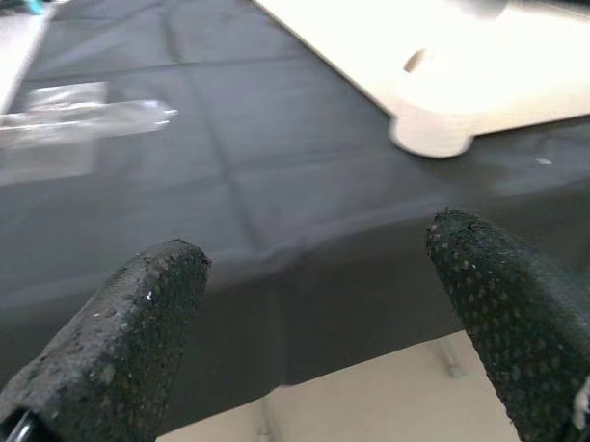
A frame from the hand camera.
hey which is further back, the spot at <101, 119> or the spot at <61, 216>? the spot at <101, 119>
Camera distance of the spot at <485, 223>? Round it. 3 inches
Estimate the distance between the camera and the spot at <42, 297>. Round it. 7 inches
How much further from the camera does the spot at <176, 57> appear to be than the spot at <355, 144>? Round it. 4 inches
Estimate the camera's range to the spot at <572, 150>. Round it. 10 inches
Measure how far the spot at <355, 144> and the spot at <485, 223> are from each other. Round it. 7 inches
